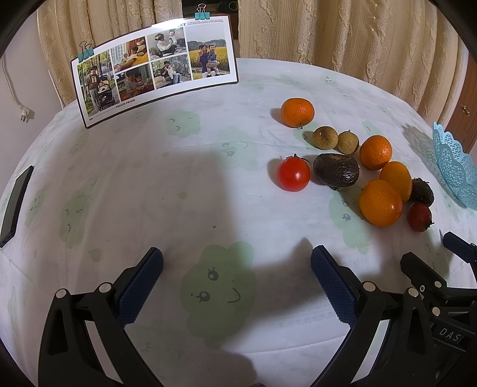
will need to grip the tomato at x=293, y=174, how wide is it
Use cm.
About 2.7 cm, judging by the image.

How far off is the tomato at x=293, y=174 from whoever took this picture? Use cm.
Roughly 13.0 cm.

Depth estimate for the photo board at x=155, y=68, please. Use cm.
22.5 cm or so.

